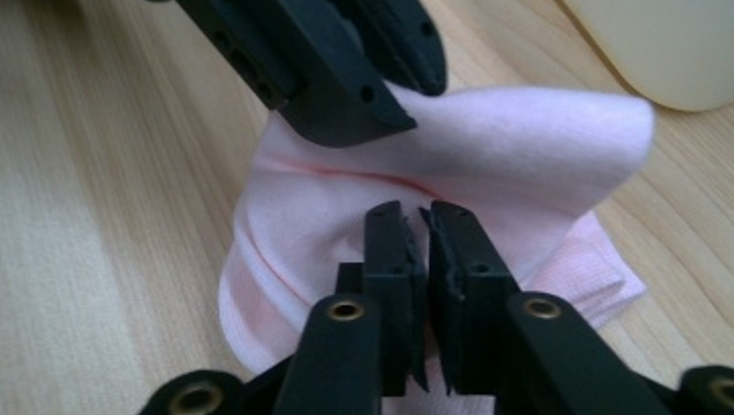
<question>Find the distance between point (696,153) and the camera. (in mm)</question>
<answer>152 mm.</answer>
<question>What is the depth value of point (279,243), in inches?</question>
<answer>3.7 in.</answer>
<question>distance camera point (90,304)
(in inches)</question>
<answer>4.3 in.</answer>
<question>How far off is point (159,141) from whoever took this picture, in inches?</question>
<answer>5.1 in.</answer>
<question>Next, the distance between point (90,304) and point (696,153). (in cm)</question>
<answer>19.3 cm.</answer>
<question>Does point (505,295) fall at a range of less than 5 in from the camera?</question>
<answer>Yep.</answer>
